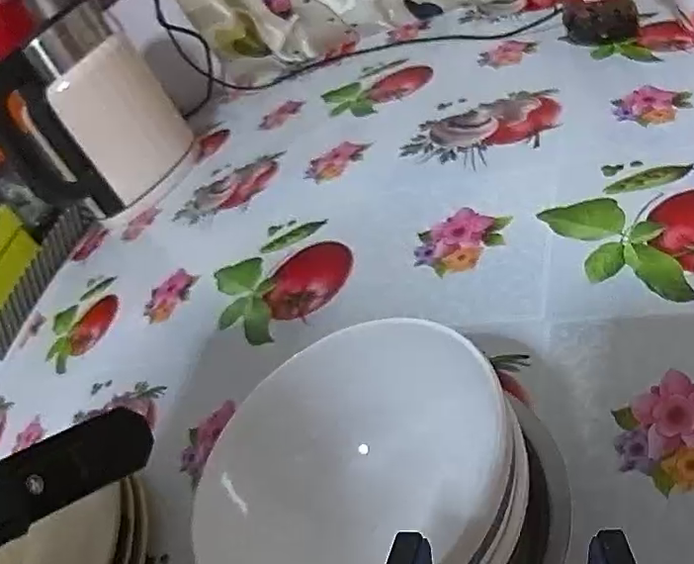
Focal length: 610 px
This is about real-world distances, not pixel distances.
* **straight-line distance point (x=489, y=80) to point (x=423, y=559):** 45.4 cm
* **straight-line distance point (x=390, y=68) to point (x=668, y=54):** 27.6 cm
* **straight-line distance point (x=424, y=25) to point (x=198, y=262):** 36.8 cm
